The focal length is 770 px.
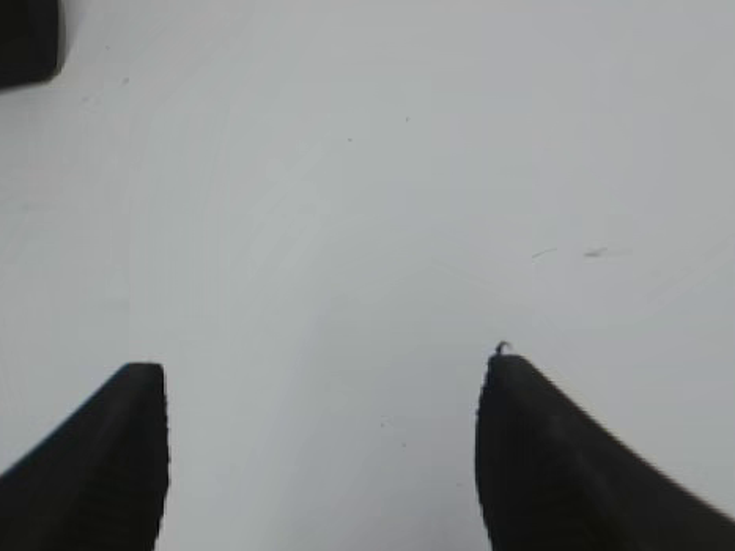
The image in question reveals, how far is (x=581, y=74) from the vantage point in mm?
481

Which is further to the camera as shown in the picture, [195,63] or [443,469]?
[195,63]

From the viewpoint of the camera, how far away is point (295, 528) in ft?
1.09

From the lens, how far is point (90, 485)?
0.08 metres

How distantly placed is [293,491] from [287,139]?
20.3 centimetres

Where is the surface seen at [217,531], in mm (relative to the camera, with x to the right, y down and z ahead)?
(-64, 109, 329)

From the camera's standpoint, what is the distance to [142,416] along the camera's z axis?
102 mm

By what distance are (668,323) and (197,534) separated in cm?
24.6

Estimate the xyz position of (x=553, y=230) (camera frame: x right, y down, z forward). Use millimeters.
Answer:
(99, -24, 419)

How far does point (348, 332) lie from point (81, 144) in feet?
0.63

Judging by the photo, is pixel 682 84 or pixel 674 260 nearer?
pixel 674 260

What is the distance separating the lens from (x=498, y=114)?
1.512 ft

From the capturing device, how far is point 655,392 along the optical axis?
0.37m

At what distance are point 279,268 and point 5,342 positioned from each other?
0.14 meters

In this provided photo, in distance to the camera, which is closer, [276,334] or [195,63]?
[276,334]

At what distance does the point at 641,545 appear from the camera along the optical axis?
2.88 inches

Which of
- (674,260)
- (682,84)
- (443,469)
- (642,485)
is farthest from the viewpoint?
(682,84)

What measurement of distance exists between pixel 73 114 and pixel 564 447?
42.0 cm

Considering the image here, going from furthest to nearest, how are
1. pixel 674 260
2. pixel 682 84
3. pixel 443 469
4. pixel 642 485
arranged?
pixel 682 84 → pixel 674 260 → pixel 443 469 → pixel 642 485

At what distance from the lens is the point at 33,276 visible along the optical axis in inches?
15.28

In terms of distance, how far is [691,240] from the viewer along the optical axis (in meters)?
0.42

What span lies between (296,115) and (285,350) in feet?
0.50

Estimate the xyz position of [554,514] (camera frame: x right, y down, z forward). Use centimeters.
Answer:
(2.1, 2.7, 9.0)
